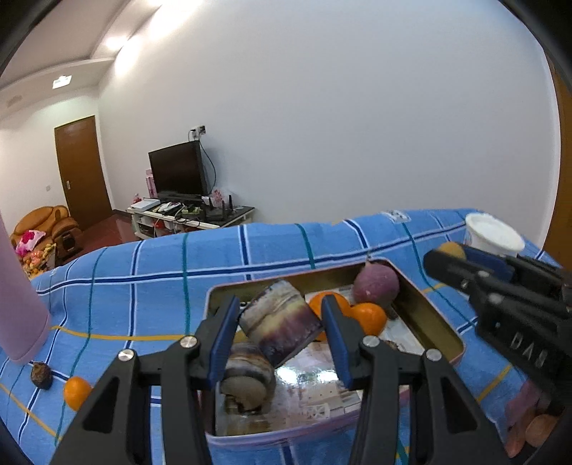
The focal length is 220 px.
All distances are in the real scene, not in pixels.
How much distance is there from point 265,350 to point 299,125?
50.97 inches

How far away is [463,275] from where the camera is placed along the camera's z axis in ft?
0.28

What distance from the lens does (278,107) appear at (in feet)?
3.76

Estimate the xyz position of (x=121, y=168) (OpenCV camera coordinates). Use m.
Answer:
(-2.391, -1.157, 2.515)

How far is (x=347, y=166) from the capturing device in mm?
1121

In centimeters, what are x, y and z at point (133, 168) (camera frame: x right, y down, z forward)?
(-194.8, -101.6, 230.9)

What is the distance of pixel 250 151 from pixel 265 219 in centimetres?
49.7

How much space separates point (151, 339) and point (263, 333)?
0.18 m

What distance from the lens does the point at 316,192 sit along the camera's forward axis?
1286 millimetres

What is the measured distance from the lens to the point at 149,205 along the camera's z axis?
1826mm

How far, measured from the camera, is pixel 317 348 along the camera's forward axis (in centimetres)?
18.9

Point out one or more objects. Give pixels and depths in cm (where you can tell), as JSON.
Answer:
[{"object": "blue striped cloth", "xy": [143, 286], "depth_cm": 23.8}, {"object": "paper-lined tin", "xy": [443, 333], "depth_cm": 13.9}, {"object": "tall lilac cylinder", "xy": [18, 304]}, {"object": "small dark fruit", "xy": [41, 374]}, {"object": "purple round fruit", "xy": [375, 284], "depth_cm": 19.9}, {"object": "purple-and-cream streaked chunk", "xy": [282, 327], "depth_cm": 9.3}]

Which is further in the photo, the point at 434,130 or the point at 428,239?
the point at 434,130

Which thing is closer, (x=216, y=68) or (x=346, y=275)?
(x=346, y=275)

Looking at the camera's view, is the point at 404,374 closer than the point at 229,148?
Yes

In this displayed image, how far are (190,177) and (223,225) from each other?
0.60 meters

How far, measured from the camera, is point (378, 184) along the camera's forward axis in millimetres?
1074

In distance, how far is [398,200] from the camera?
1.05 metres
